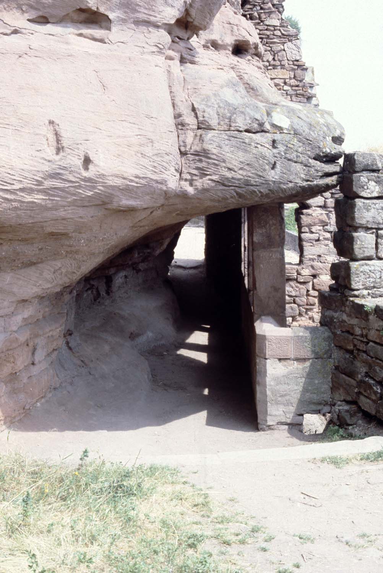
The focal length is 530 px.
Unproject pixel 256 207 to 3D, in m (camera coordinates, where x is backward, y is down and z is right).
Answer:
(-6.39, -0.95, 0.79)

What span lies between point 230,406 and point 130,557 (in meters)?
4.16

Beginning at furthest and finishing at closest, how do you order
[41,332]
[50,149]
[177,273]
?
[177,273] > [41,332] > [50,149]

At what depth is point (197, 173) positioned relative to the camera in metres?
4.84

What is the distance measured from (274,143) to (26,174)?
8.36 feet

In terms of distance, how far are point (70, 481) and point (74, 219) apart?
2.10 metres

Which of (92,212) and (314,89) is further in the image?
(314,89)

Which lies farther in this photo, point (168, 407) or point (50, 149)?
point (168, 407)

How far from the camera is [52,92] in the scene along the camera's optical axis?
13.3 ft

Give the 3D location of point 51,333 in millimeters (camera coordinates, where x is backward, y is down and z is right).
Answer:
(-5805, 519, -1544)

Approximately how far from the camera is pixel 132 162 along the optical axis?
432 centimetres

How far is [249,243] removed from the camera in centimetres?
778

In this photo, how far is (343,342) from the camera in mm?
5754

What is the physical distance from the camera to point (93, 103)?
421 cm

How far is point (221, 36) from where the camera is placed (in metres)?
5.71

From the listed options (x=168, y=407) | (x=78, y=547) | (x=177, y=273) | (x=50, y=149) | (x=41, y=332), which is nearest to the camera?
(x=78, y=547)

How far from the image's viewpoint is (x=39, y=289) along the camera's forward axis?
201 inches

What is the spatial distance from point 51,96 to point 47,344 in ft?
9.07

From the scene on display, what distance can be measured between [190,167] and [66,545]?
3268mm

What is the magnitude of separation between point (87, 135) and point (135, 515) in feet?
9.09

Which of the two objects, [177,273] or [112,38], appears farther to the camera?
[177,273]

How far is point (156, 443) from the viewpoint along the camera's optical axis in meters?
5.35

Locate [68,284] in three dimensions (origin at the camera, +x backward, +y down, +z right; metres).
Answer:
(-5.65, -0.02, -1.31)
